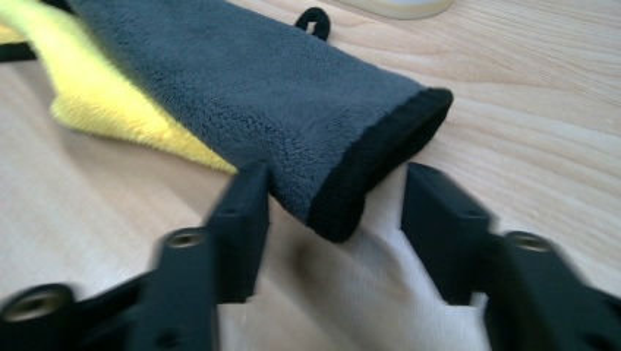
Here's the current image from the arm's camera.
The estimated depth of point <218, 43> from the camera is 16 cm.
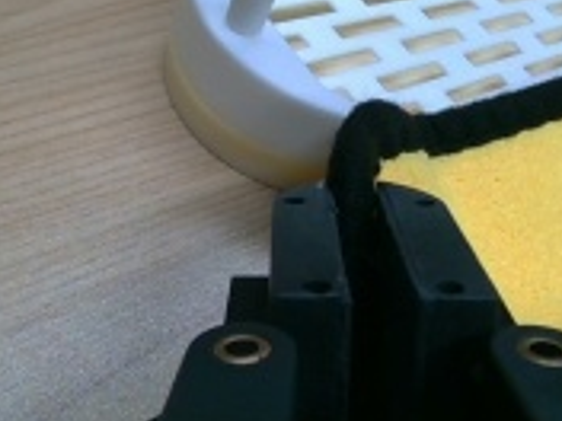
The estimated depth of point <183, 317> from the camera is 12 cm.
